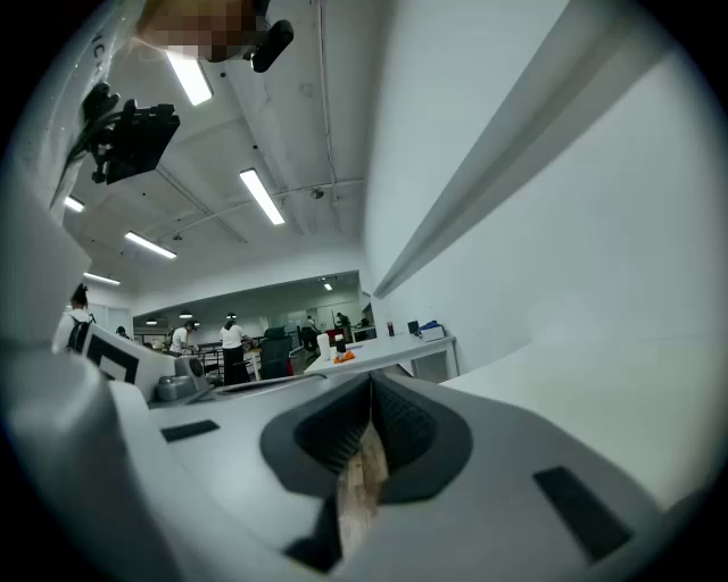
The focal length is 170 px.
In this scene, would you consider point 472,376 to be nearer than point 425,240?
Yes

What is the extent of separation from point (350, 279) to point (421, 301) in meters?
3.80

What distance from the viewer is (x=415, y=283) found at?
1650mm

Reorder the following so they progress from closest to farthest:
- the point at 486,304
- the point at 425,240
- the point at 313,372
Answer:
the point at 486,304
the point at 313,372
the point at 425,240

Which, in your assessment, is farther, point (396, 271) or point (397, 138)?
point (396, 271)

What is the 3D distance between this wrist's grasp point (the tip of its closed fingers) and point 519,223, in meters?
0.76

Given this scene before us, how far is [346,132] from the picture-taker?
1706 mm

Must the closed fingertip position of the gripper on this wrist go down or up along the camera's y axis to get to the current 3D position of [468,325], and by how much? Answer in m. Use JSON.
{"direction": "down", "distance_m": 0.169}

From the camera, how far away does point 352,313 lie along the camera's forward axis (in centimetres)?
495.0

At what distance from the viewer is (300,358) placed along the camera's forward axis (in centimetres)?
472.7

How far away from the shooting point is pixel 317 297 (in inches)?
196.44

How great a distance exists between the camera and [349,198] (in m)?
3.04

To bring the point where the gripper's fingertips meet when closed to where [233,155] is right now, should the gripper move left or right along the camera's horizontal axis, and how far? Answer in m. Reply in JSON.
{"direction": "left", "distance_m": 1.810}

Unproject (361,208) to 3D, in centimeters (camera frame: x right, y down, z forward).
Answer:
(-10.2, -164.3, 334.0)

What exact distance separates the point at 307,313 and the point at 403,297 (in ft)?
11.76

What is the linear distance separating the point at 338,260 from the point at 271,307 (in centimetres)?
269.7

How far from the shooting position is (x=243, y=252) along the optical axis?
12.704 ft

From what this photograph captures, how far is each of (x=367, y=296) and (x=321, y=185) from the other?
2.43 m

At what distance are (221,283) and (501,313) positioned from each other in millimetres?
5314

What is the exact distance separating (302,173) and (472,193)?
8.276 ft

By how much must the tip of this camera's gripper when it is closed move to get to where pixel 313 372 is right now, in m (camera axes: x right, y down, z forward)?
(-0.308, 0.451, 0.835)

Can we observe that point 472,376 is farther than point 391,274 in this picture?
No

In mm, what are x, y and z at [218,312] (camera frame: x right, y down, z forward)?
(-4812, 781, 4571)

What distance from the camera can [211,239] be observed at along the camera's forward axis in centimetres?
342.3

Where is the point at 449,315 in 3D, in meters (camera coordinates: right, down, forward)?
(0.579, 0.189, 1.108)

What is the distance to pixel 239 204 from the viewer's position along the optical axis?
252.4 centimetres

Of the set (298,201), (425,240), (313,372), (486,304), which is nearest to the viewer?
(486,304)
